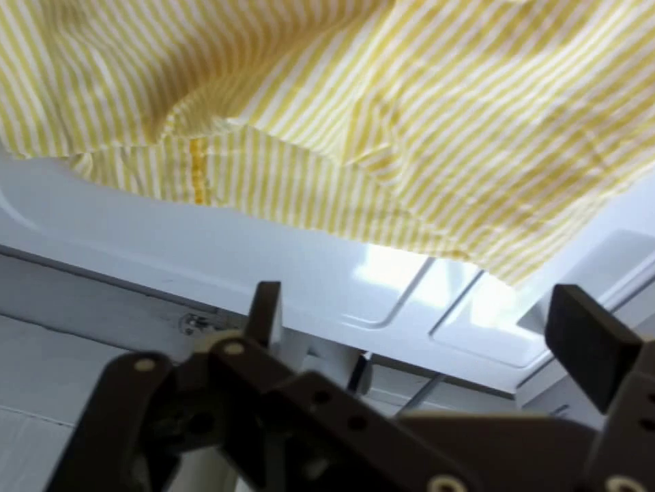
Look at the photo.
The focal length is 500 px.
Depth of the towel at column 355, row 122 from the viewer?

Looks like 10.5 inches.

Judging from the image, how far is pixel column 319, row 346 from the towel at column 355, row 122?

My estimate is 17.0 inches.

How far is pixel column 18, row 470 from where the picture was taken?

It's about 20.2 inches away.

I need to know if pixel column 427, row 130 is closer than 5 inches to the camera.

no

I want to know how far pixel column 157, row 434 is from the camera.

Around 4.0 inches.

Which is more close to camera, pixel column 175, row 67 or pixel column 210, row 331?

That's pixel column 175, row 67.

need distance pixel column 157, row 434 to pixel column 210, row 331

I'd say 23.0 inches.

